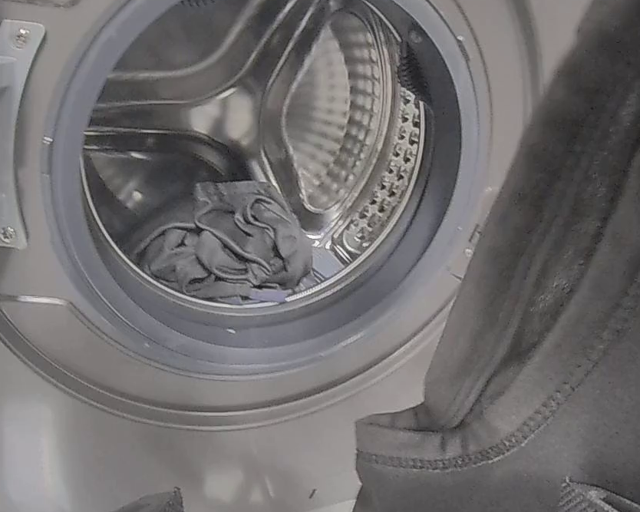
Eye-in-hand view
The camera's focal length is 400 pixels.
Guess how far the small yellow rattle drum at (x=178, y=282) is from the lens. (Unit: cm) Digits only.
not in this picture
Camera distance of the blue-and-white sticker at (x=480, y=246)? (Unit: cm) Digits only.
not visible
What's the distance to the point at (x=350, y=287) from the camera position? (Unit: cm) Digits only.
41.3
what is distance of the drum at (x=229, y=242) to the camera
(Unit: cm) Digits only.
40.1
